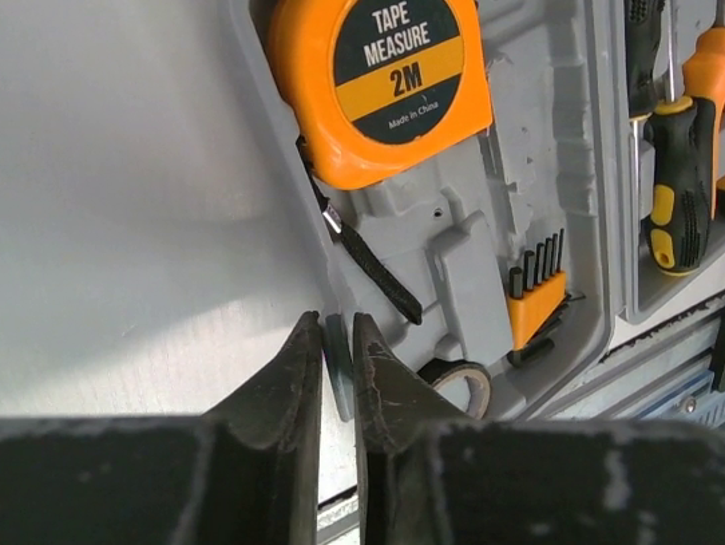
[request] the depth at the point at (268,129)?
[A] 57.6 centimetres
[B] 122.0 centimetres
[C] 27.2 centimetres
[D] 12.8 centimetres
[reply] [D] 12.8 centimetres
[request] Less than 10 centimetres between the lens and the point at (474,149)?
[A] Yes
[B] No
[reply] [B] No
[request] Pick the farther one: the point at (504,540) or the point at (694,54).
[A] the point at (504,540)
[B] the point at (694,54)
[reply] [B] the point at (694,54)
[request] In the actual world, the point at (32,72) is how far from the point at (543,380)?
[A] 22.6 centimetres
[B] 11.8 centimetres
[reply] [A] 22.6 centimetres
[request] Do you think the point at (32,72) or the point at (543,380) is closer to the camera?
[A] the point at (543,380)
[B] the point at (32,72)
[reply] [B] the point at (32,72)
